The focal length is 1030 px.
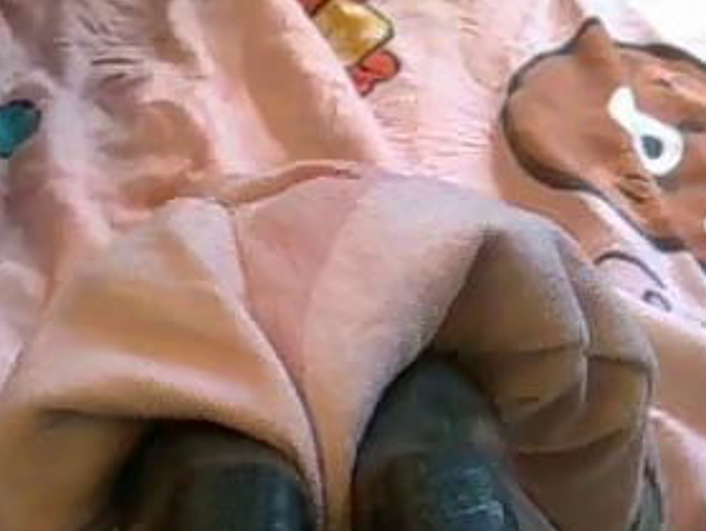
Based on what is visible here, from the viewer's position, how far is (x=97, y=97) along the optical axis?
24.73 inches

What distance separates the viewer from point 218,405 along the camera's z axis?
0.235ft

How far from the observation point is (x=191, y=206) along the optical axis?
107mm

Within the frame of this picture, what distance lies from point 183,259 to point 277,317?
12mm

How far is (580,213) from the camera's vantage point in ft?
1.71

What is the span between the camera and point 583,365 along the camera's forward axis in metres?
0.10

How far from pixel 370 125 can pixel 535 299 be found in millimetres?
495

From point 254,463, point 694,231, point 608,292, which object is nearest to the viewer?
point 254,463

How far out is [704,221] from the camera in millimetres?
533

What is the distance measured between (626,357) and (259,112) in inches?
20.14

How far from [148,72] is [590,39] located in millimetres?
275

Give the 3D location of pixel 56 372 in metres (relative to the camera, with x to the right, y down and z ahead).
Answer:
(-0.024, 0.009, 0.080)

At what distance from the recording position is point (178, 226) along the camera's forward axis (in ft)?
0.32

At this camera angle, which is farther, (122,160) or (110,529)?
(122,160)

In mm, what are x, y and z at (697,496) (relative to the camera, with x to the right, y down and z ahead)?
(115, 78, 340)

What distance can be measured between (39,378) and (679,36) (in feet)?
2.12

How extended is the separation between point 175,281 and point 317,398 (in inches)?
0.73

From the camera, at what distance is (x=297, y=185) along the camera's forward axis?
107 millimetres

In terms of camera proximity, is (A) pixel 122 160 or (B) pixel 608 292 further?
(A) pixel 122 160

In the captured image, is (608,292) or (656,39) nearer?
(608,292)

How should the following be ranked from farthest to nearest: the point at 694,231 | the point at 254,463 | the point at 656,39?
1. the point at 656,39
2. the point at 694,231
3. the point at 254,463

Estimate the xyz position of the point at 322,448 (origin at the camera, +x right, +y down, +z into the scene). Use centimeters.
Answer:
(-0.2, 1.3, 7.2)

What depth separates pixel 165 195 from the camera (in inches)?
21.62
